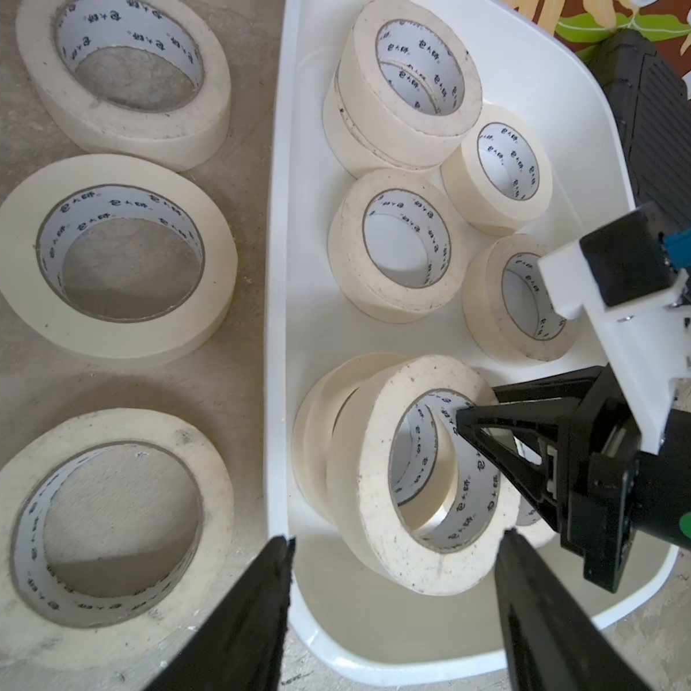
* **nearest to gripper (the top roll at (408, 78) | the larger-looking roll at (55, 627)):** larger-looking roll
